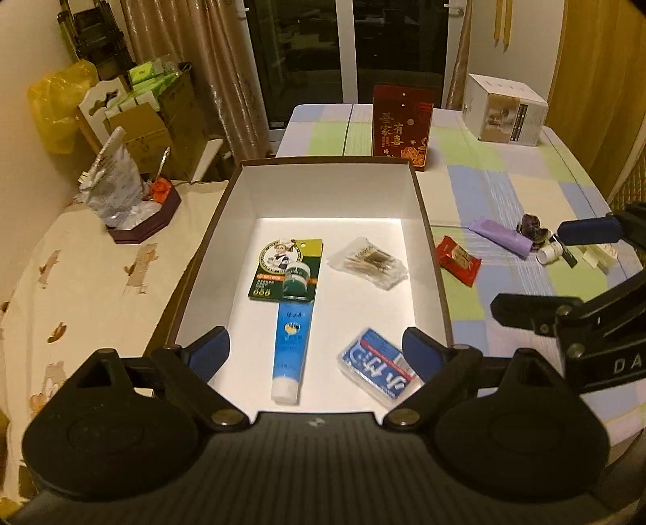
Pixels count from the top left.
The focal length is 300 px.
Could you estimate how far the lilac tube near column 503, row 235 is from the camera?
1. 8.1 inches
2. 32.9 inches
3. 4.0 inches
4. 16.4 inches
Answer: 4
From where this photo was taken, how far away is the blue squeeze tube near column 290, row 347?
1. 6.4 inches
2. 13.2 inches
Answer: 2
What distance separates point column 352, row 259 from the camera?
1. 52.1 inches
2. 29.2 inches
3. 93.2 inches
4. 16.3 inches
Answer: 4
In terms of distance from the camera, does the red foil sachet near column 458, row 261 exceed the rectangular cardboard box near column 430, row 260?
1. No
2. Yes
Answer: 2
Which object, point column 493, row 41 or the small round jar near column 289, row 271, has more distance to the camera?
1. point column 493, row 41
2. the small round jar near column 289, row 271
Answer: 1
